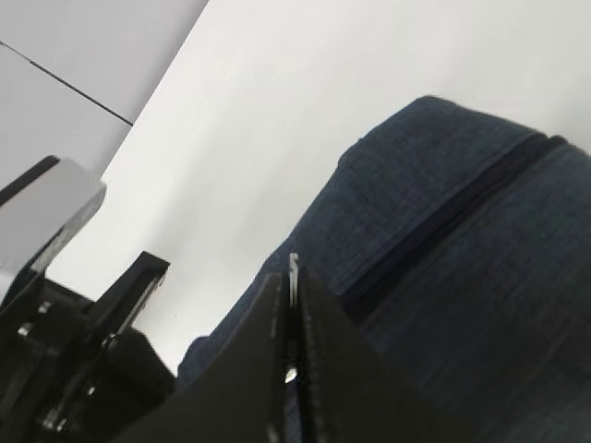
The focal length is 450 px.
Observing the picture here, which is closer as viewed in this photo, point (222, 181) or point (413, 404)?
point (413, 404)

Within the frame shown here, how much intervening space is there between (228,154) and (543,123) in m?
0.360

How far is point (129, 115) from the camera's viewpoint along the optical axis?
775 mm

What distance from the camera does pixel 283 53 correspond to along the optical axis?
1.974ft

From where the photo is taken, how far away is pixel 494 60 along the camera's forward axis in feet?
1.321

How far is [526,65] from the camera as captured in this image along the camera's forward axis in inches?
15.03

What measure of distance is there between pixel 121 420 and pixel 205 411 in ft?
0.543

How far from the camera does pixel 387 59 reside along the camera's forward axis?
482 mm

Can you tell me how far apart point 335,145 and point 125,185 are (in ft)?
1.284

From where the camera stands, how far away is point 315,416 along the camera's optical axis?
62mm

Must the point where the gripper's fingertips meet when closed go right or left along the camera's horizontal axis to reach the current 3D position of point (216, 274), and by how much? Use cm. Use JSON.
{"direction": "left", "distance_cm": 8.8}

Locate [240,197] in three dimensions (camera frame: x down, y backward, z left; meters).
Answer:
(-0.009, -0.531, 0.067)

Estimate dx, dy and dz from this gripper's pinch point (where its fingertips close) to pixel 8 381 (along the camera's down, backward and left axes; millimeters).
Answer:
(50, -73, 122)

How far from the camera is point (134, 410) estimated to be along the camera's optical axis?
0.669ft

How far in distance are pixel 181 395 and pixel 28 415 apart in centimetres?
16.5

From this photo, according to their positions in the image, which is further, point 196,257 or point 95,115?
point 95,115

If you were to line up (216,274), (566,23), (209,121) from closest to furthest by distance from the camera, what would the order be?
1. (566,23)
2. (216,274)
3. (209,121)

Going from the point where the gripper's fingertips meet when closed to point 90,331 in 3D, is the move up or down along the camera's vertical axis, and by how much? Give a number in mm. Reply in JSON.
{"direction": "down", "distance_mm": 36}

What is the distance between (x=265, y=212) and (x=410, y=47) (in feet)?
0.754

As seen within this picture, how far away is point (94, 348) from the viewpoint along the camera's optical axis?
0.218 metres

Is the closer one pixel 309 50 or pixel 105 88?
pixel 309 50

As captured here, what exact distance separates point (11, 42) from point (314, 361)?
726 mm

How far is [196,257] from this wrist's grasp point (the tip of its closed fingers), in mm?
430

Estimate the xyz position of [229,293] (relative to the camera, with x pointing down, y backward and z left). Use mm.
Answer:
(93, -475, 71)

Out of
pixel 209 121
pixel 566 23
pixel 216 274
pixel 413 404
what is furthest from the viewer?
pixel 209 121

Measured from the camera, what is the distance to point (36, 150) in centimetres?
69.8

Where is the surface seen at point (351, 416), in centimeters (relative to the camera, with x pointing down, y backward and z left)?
(2.8, -6.1, -0.7)
